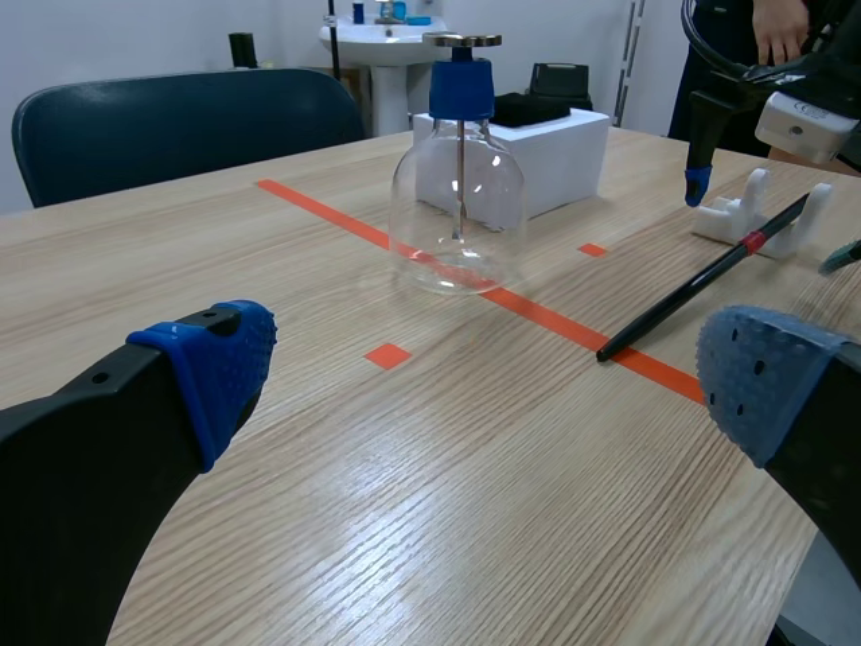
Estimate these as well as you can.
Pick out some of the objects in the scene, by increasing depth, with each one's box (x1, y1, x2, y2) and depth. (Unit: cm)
- clear glass bottle: [389, 46, 526, 293], 33.7 cm
- white pen holder: [693, 168, 833, 260], 44.4 cm
- white box: [413, 109, 609, 218], 47.9 cm
- black cloth: [490, 93, 570, 128], 47.9 cm
- dark blue chair: [12, 69, 363, 207], 58.0 cm
- white sink: [319, 17, 451, 136], 148.6 cm

